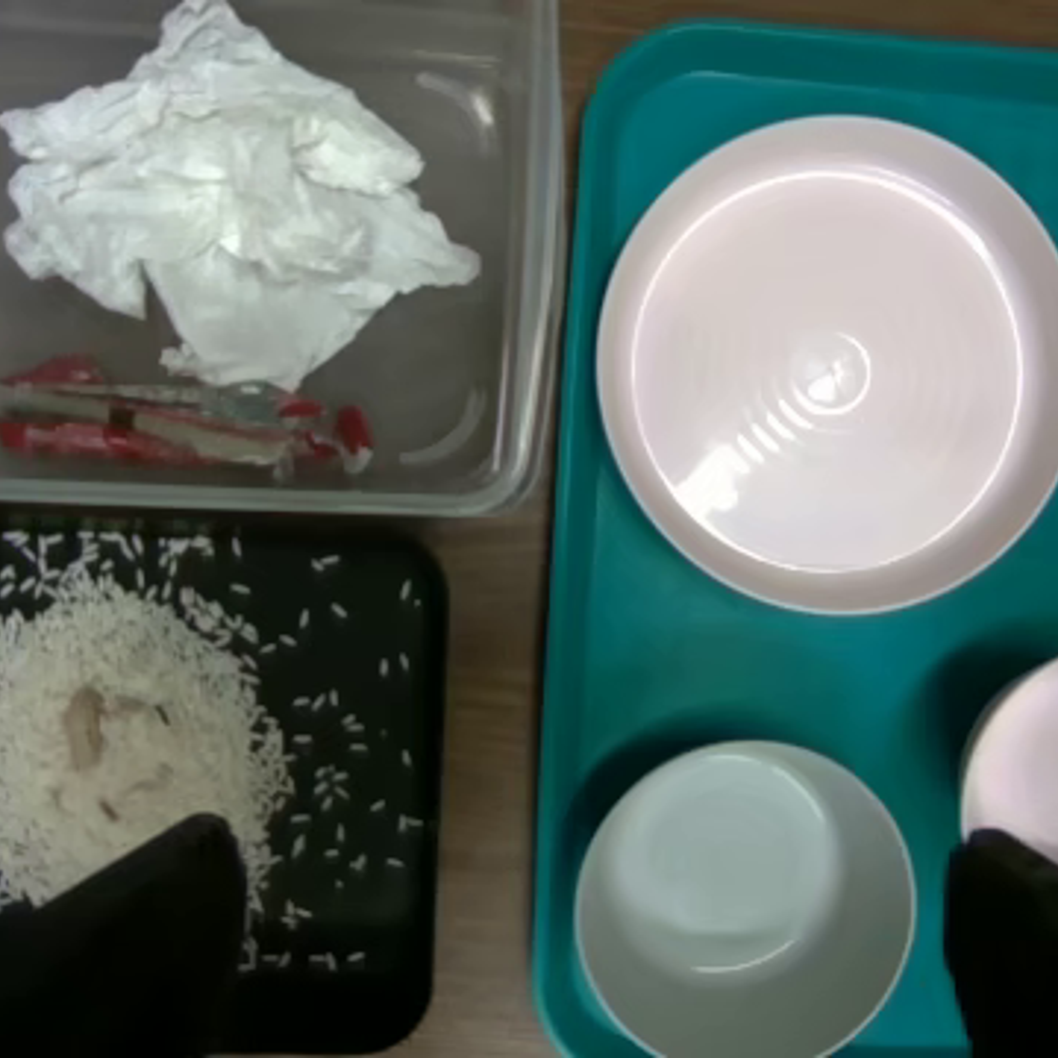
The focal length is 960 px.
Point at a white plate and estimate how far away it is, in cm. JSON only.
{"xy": [841, 354], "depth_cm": 37.6}
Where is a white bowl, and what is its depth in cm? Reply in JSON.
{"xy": [745, 883], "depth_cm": 37.6}
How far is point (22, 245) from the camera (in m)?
0.312
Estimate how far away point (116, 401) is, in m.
0.310
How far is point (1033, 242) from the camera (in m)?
0.363
